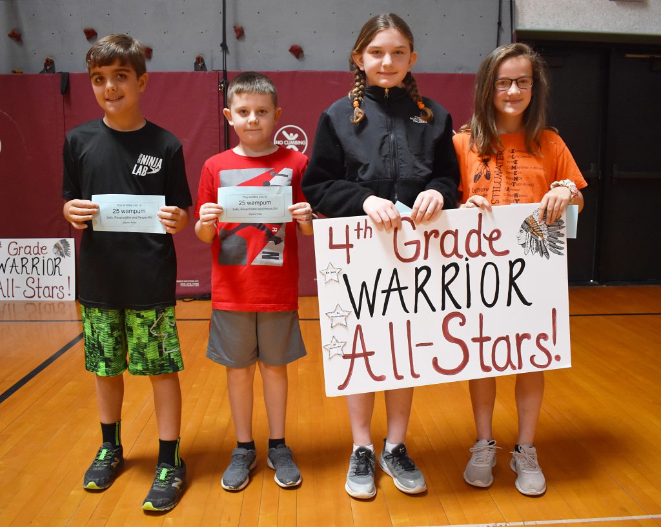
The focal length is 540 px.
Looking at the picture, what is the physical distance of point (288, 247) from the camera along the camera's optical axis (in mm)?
1758

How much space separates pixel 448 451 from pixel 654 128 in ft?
14.3

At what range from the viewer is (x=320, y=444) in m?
2.08

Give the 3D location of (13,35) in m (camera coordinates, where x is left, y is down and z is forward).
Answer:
(2.59, -1.87, 4.45)

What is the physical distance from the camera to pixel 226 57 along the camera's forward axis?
4.55 metres

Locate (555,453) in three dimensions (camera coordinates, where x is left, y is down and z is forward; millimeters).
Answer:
(-826, 696, 1997)

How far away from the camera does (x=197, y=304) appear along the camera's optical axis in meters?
4.40

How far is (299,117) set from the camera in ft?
14.8

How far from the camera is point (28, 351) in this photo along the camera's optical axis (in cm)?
317

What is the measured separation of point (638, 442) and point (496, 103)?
1400 millimetres

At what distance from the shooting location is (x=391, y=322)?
5.26 ft

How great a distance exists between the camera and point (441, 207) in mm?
1555

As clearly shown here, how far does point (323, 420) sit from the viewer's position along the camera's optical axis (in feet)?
7.54

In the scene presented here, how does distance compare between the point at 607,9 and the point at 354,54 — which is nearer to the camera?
the point at 354,54

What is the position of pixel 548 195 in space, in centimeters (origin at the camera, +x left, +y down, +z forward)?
(-64, -20, 161)

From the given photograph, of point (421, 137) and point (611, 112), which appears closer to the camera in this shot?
point (421, 137)

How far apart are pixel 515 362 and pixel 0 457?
183cm

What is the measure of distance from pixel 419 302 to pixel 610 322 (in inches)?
109

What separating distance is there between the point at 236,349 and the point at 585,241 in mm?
4333

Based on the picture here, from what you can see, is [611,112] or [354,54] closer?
[354,54]

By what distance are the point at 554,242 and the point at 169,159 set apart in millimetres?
1211
